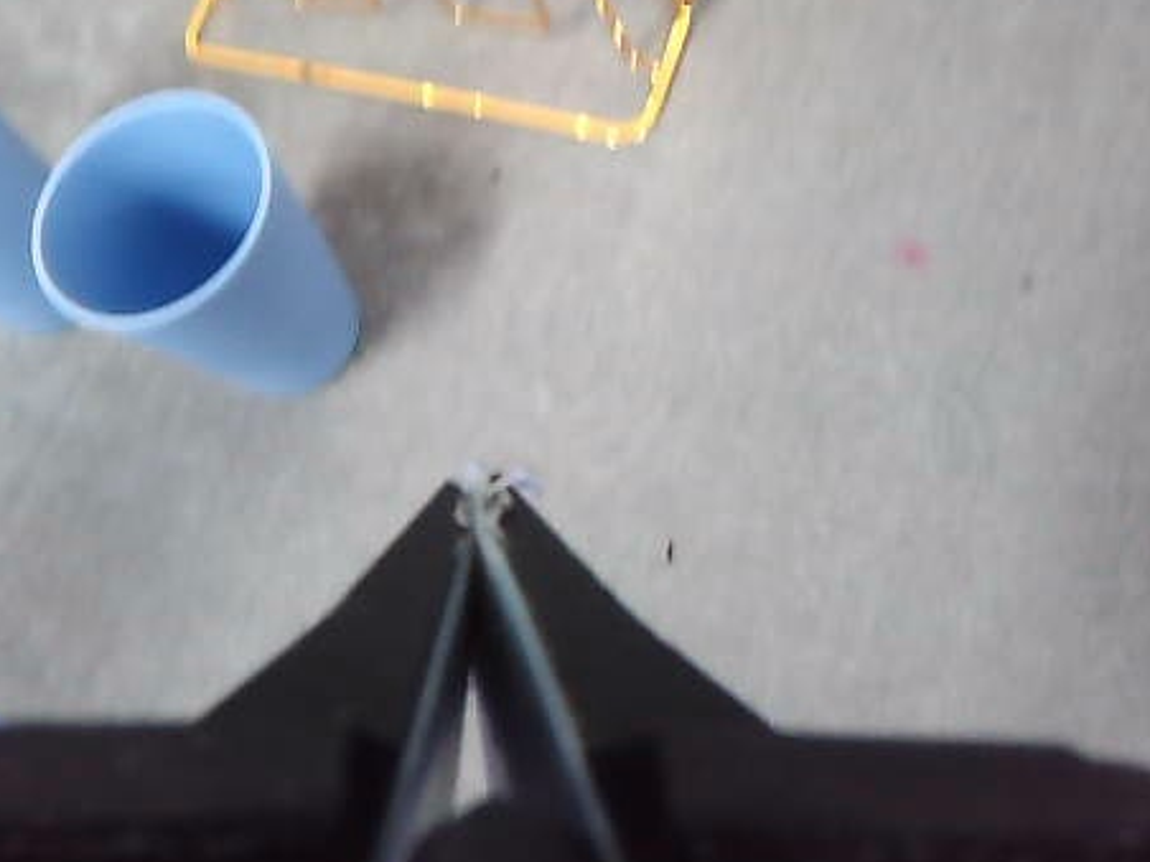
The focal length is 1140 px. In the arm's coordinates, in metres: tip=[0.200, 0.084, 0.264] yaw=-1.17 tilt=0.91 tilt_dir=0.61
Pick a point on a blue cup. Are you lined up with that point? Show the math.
Blue cup: pixel (176, 245)
Where the gripper would land if lowered straight down: (694, 770)
Gap right in the picture ~ -0.172 m
Gap up in the picture ~ 0.177 m
Picture right, in the arm's axes = (cos(yaw), sin(yaw)) = (cos(-1.17), sin(-1.17)) = (0.390, -0.921)
Picture up, in the arm's axes = (-sin(yaw), cos(yaw)) = (0.921, 0.390)
Move = gap right * picture right + gap up * picture up = -0.172 * (0.390, -0.921) + 0.177 * (0.921, 0.390) = (0.096, 0.227) m
Goal = tip + move = (0.200, 0.084) + (0.096, 0.227) = (0.296, 0.311) m
Length of the move = sqrt(0.096**2 + 0.227**2) = 0.246 m
Lined up (within 0.02 m)? 0.246 >= 0.02, so no
